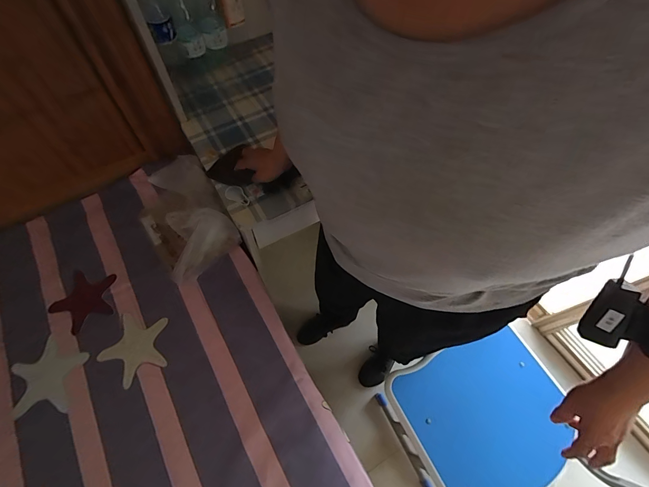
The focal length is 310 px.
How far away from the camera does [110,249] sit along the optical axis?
87.8 cm

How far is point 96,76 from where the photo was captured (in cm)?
74.2

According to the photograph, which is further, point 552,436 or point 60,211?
point 60,211

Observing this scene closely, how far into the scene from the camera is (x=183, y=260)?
0.783 m

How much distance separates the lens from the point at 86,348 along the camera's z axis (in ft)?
2.311

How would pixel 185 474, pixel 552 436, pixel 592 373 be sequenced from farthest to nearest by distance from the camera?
pixel 592 373, pixel 552 436, pixel 185 474

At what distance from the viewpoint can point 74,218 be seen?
866 mm

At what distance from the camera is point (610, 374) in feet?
1.237

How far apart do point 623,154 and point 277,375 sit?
0.702m

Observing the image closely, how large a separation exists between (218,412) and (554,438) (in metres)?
0.775

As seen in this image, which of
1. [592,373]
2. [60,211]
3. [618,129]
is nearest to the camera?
[618,129]

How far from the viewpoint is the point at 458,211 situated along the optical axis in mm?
203

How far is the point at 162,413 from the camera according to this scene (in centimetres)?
65.4

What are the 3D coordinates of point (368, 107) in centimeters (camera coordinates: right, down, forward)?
(2.9, -9.0, 21.1)

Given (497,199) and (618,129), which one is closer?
(618,129)

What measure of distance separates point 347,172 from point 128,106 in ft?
2.604

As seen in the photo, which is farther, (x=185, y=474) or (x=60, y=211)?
(x=60, y=211)

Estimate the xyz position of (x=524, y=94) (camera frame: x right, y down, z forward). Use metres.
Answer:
(0.094, -0.071, 0.156)

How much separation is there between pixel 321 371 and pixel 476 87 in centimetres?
111.2

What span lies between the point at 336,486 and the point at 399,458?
21.09 inches

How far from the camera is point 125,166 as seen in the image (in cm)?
101.2

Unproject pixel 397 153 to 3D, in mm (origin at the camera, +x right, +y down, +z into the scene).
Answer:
(48, -60, 215)
